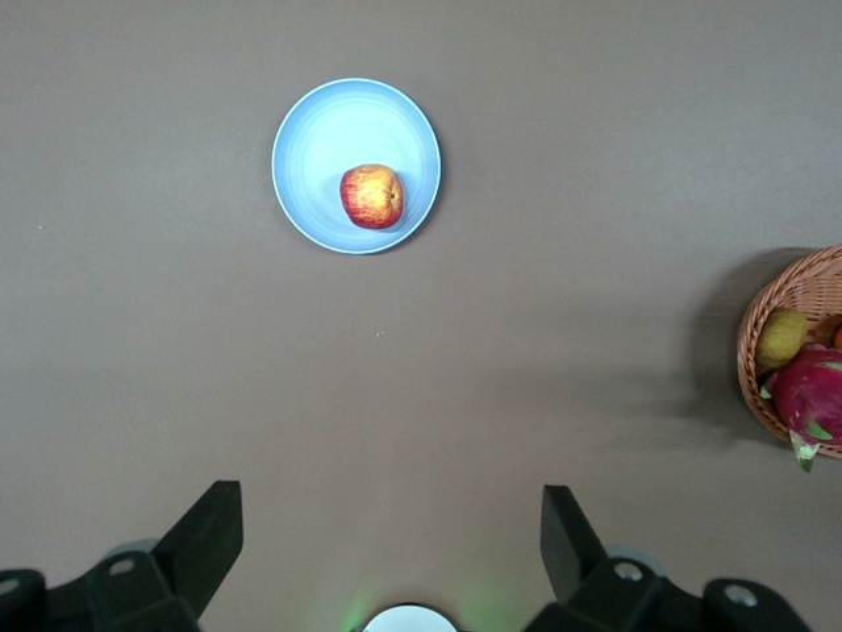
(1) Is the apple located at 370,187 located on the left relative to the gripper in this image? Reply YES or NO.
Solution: YES
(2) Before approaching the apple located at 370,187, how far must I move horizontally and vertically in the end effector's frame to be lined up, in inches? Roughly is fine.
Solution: Left by 2 in, up by 7 in.
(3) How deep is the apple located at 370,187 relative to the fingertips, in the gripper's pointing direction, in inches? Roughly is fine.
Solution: 16 in.
